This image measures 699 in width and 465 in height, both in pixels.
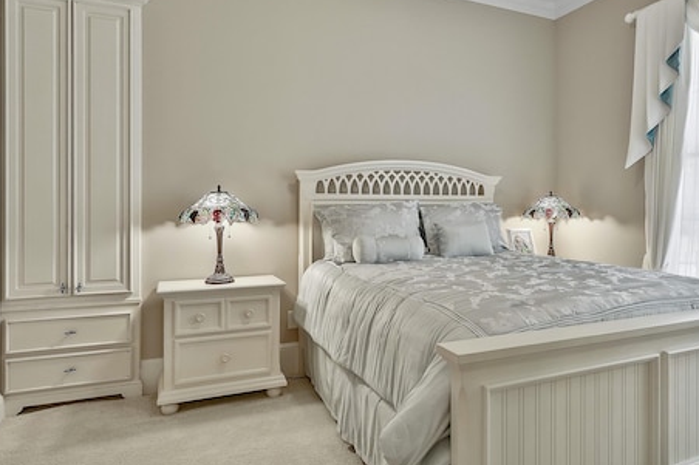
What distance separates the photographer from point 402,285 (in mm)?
2243

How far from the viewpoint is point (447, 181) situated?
394 centimetres

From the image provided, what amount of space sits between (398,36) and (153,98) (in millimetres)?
1864

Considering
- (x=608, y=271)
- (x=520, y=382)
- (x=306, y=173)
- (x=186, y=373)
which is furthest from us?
(x=306, y=173)

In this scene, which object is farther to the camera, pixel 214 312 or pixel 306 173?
pixel 306 173

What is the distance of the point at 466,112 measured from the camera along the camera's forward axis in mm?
4072

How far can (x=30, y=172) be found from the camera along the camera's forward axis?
290cm

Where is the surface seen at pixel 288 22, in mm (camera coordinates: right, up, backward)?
(-427, 1511, -3500)

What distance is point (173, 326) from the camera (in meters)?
2.86

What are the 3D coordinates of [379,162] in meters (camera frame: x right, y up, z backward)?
(0.24, 0.53, -3.68)

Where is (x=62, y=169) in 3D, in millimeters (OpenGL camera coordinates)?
(-1624, 370, -2962)

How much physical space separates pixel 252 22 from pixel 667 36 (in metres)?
2.89

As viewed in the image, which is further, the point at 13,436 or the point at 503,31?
the point at 503,31

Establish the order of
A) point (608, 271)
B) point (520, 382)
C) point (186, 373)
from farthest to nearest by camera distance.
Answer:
point (186, 373) > point (608, 271) > point (520, 382)

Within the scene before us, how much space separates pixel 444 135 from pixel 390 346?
2.53 m

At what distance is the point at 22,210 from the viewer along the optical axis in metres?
2.90

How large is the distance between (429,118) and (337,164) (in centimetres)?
91

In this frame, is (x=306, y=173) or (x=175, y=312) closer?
(x=175, y=312)

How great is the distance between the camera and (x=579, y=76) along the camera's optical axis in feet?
13.5

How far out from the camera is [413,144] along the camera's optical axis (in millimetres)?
3903

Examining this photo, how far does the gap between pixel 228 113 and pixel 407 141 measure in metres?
1.38

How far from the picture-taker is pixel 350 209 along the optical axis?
332 centimetres

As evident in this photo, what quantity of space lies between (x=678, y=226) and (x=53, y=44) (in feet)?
13.4
